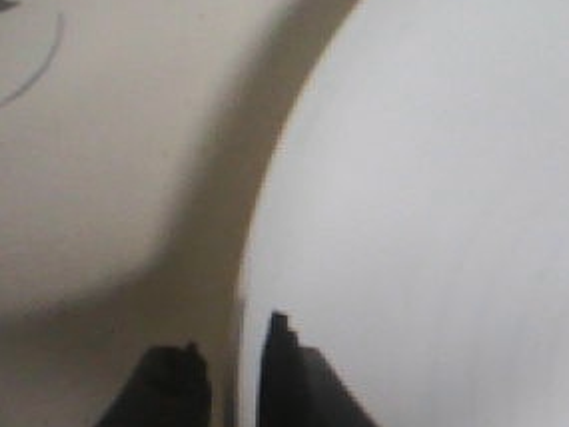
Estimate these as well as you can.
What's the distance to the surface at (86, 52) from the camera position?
approx. 14.2 centimeters
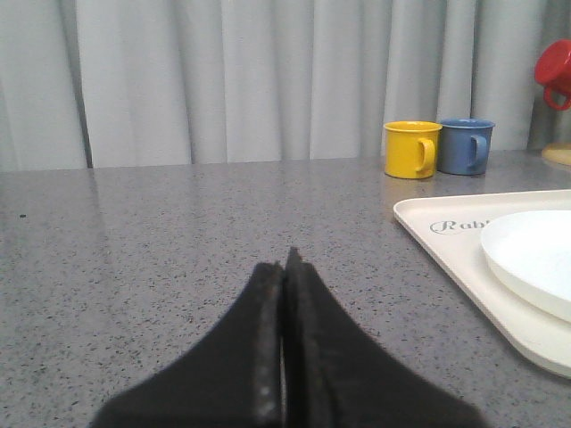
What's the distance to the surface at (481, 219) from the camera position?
approx. 44.2 centimeters
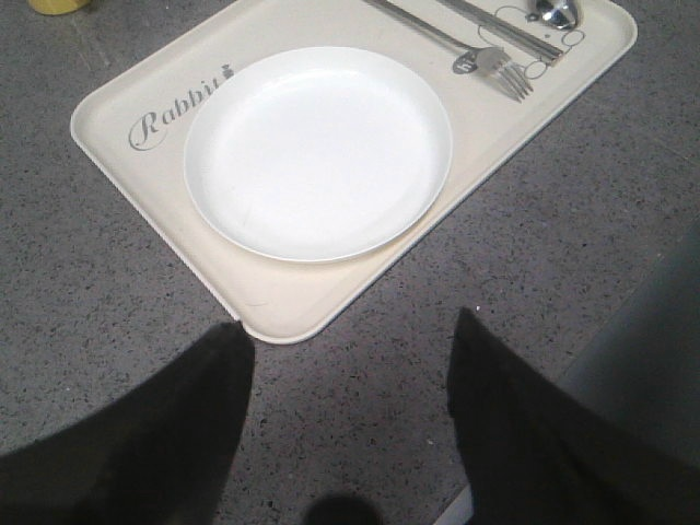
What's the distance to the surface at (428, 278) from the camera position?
approx. 33.7 centimeters
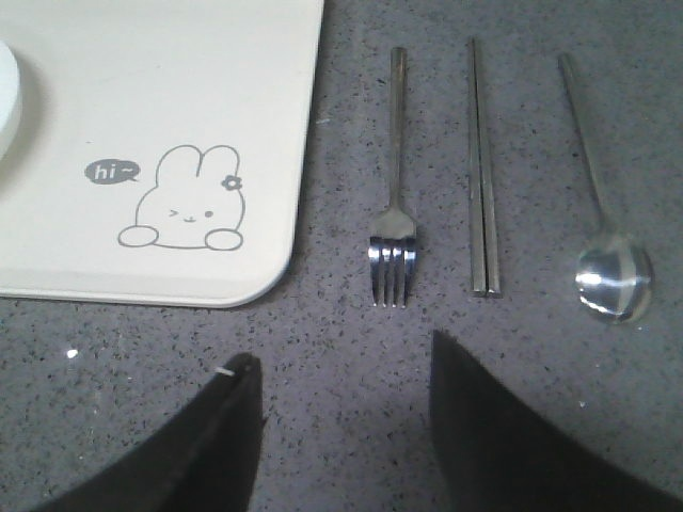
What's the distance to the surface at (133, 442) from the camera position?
approx. 23.5 centimeters
